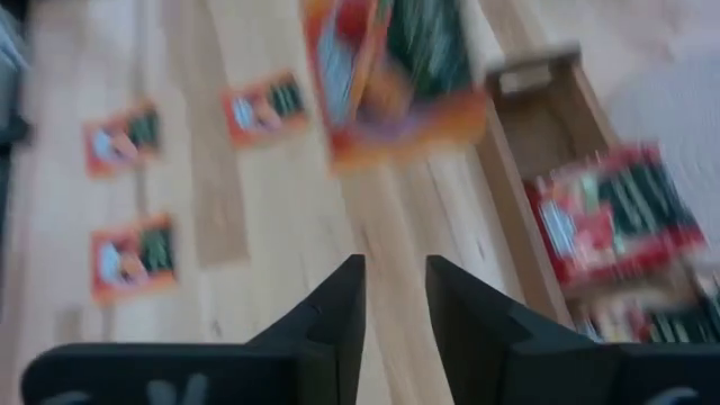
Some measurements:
**Question:** How far does the spot at <81, 183> lie from the point of view of this shot?
**Answer:** Roughly 0.349 m.

**Question:** Which is the far one, the spot at <38, 199> or the spot at <287, 375>?
**Answer:** The spot at <38, 199>, I'd say.

**Question:** How far away does the spot at <128, 119> sit from the point where this was shot?
**Answer:** That's 0.365 m.

**Question:** I'd like the distance from the camera to the spot at <271, 285>.
**Answer:** Looks like 0.292 m.

**Question:** Tell me the distance from the viewpoint to the spot at <461, 161>.
**Answer:** 0.306 m, roughly.

**Question:** Quick one: depth of the spot at <18, 267>?
**Answer:** Depth: 0.328 m.

**Question:** Calculate the distance from the spot at <461, 161> to the spot at <128, 119>.
**Answer:** About 0.328 m, straight-line.

